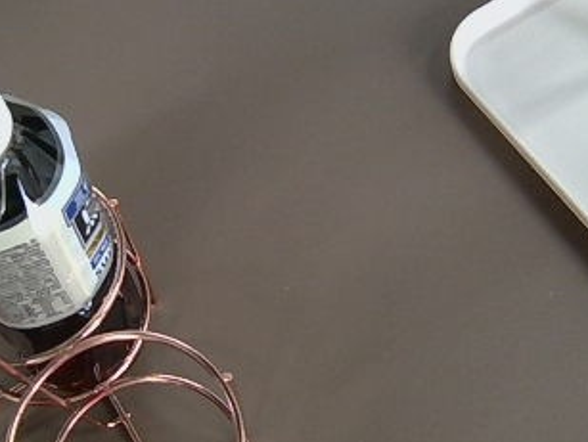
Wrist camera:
**What is the depth value of point (x=66, y=157)? Give it in millimeters. Answer in a sentence.**
I'd say 286 mm.

**Give me the depth of point (x=508, y=134). Give it in millimeters. Answer in a sentence.**
I'd say 473 mm.

**What is the distance between point (x=508, y=134) and point (x=542, y=194), measured point to point? Give it in millimeters. Tell me briefly.**
Just about 36 mm.

**need distance point (x=66, y=157) to point (x=389, y=228)
Give it in millimeters. Answer in a sentence.**
The distance is about 214 mm.

**Point (x=148, y=73) vs point (x=514, y=333), which is nearer the lens? Answer in a sentence.**
Point (x=514, y=333) is closer to the camera.

**distance camera point (x=389, y=228)
Give it in millimeters. Answer in a sentence.**
It's roughly 460 mm from the lens.

**Say the depth of point (x=215, y=326). Give it in millimeters. Answer in a sentence.**
The camera is 442 mm from point (x=215, y=326).

**Estimate the distance from the camera to point (x=542, y=194). Give it in millimeters. Answer in a sentence.**
Its depth is about 464 mm.

